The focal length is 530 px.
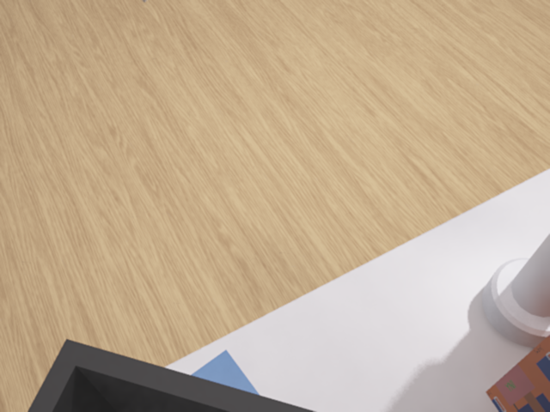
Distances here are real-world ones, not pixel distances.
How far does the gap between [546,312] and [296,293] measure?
915 millimetres

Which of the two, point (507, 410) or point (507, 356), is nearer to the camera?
point (507, 410)

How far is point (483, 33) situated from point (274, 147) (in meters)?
0.971

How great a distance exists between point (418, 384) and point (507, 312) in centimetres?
10.6

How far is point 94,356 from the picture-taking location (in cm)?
27.0

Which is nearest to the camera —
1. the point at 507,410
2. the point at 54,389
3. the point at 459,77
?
the point at 54,389

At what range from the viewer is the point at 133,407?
1.023 feet

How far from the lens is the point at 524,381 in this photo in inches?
16.40

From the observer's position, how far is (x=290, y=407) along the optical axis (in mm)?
256

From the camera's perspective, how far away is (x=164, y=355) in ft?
4.155

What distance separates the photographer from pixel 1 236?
1458mm

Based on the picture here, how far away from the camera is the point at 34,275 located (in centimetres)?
138.8

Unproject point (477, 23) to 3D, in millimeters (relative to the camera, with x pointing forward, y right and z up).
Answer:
(2025, 771, 696)

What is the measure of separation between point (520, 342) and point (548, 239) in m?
0.118

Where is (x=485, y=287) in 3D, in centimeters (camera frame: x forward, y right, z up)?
(52.6, 20.9, -8.1)

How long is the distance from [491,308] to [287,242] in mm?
963

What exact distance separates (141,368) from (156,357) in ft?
3.470

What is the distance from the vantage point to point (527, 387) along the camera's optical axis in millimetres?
416

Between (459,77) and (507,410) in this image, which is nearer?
(507,410)

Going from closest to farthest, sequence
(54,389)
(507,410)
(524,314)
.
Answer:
1. (54,389)
2. (507,410)
3. (524,314)

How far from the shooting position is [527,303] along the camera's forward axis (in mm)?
481

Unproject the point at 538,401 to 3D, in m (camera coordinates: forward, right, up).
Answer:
(0.409, 0.203, -0.150)
